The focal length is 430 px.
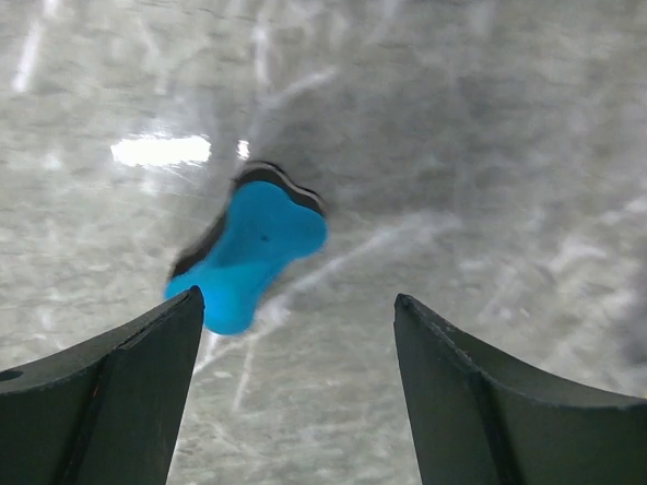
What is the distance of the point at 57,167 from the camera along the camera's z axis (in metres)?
0.159

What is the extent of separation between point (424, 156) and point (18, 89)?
0.477ft

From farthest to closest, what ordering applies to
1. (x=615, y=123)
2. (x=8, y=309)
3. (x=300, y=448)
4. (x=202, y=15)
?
1. (x=300, y=448)
2. (x=8, y=309)
3. (x=615, y=123)
4. (x=202, y=15)

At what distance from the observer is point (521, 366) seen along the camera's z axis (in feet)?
0.286

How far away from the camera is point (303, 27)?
0.138m

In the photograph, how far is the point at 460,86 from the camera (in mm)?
150

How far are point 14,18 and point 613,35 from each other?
0.634 ft

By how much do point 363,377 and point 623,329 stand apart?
0.135 m

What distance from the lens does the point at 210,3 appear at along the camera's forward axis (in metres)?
0.133

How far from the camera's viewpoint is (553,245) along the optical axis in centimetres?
18.8

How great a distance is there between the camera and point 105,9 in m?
0.132

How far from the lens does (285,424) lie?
251 millimetres

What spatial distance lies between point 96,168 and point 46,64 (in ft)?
0.123

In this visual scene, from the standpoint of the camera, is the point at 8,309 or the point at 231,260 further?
the point at 8,309

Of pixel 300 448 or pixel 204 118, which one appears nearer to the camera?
pixel 204 118

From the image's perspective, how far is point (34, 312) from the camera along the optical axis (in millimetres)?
197

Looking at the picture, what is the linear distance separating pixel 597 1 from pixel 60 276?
0.751 ft

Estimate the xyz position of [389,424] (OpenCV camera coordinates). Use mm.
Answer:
(40, 109, 255)

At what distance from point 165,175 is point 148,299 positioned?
0.213 feet

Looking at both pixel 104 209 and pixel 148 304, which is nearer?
pixel 104 209

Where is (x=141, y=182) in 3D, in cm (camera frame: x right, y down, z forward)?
(-7.1, -2.3, 16.4)

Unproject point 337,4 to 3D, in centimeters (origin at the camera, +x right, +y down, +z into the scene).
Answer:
(0.4, -7.5, 13.5)

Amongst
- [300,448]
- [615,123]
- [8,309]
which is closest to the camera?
[615,123]
